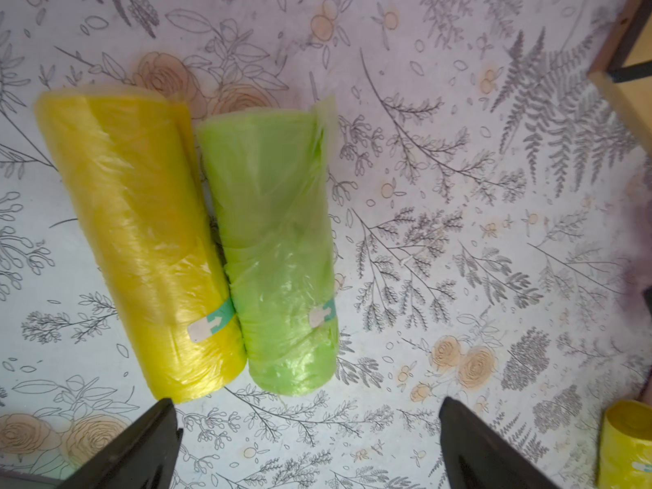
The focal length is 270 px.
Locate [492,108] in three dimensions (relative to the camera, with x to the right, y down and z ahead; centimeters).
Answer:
(11.2, -8.6, 19.4)

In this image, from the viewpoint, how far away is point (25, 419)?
144 mm

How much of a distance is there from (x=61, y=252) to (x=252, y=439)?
16.4 cm

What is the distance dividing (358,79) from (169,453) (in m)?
0.186

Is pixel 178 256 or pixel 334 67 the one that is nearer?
pixel 178 256

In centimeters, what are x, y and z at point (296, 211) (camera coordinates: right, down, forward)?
(-1.4, -1.3, 12.1)

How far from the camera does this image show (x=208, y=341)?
0.126 metres

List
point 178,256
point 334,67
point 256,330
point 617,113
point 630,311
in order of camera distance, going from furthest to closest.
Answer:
point 630,311, point 617,113, point 334,67, point 256,330, point 178,256

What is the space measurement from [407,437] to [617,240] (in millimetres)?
252

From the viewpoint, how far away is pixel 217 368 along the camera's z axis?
0.131 meters

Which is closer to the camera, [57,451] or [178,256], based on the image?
[178,256]

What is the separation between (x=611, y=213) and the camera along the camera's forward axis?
0.822 feet

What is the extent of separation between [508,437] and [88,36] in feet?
1.402

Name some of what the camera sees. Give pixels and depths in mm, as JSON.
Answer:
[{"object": "yellow roll", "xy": [144, 241], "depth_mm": 105}, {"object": "green roll", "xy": [274, 249], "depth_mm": 121}]

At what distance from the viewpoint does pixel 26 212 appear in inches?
5.01

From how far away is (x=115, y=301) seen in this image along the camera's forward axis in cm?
11.4

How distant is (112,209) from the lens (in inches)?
3.88

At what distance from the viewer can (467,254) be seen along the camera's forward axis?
0.214 m
